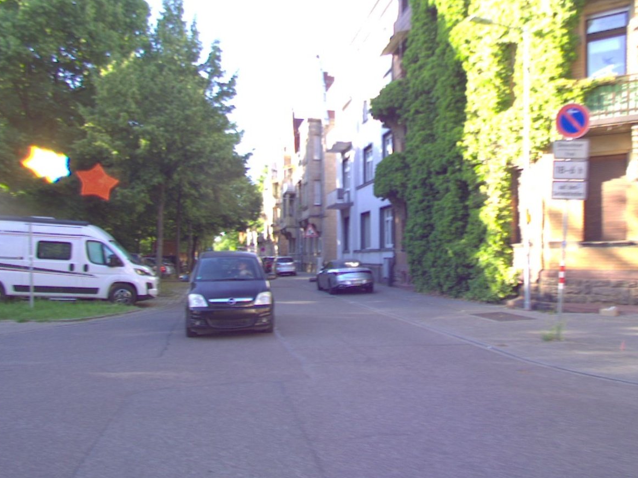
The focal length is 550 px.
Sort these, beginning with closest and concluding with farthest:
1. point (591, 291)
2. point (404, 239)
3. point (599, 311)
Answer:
1. point (599, 311)
2. point (591, 291)
3. point (404, 239)

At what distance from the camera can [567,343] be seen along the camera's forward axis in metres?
8.36

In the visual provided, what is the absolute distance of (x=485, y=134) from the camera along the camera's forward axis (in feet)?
51.1

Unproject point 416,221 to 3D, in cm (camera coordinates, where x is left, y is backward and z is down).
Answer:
(-375, -2069, -64)

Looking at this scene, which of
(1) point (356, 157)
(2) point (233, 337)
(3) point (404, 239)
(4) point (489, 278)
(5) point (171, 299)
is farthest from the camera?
(1) point (356, 157)

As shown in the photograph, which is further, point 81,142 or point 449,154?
point 81,142

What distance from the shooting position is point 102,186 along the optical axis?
2610 centimetres

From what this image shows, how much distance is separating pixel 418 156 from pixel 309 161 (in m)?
24.3

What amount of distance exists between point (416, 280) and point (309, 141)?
25.0 m

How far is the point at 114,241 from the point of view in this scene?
681 inches

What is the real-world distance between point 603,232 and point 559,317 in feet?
9.76

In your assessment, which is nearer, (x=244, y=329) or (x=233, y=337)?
(x=233, y=337)

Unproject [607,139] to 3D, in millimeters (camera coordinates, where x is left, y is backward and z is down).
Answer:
(-6791, -12447, -2281)

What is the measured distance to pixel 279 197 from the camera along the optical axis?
61416 mm

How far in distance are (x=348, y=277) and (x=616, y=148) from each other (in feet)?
37.7

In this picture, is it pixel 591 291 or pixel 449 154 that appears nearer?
pixel 591 291

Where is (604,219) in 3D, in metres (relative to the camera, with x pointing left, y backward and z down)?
(-6.92, -12.75, -0.45)

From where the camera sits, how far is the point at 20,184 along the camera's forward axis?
22.2 m

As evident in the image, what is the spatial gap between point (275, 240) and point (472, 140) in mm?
59467

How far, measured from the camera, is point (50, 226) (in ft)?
54.3

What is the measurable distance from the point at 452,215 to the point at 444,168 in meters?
1.90

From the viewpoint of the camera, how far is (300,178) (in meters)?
46.8

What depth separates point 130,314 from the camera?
44.5 ft
